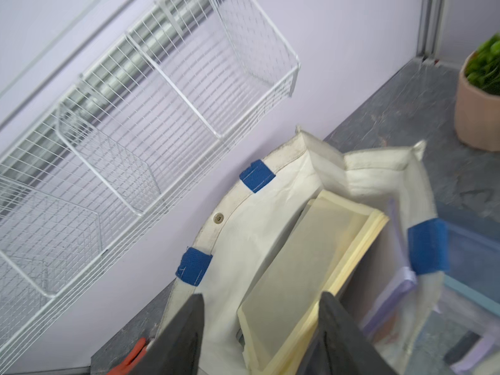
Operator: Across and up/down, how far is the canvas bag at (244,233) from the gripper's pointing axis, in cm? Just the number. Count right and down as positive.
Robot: [-1.7, 11.9]
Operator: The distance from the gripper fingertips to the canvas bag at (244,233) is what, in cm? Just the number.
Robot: 23.0
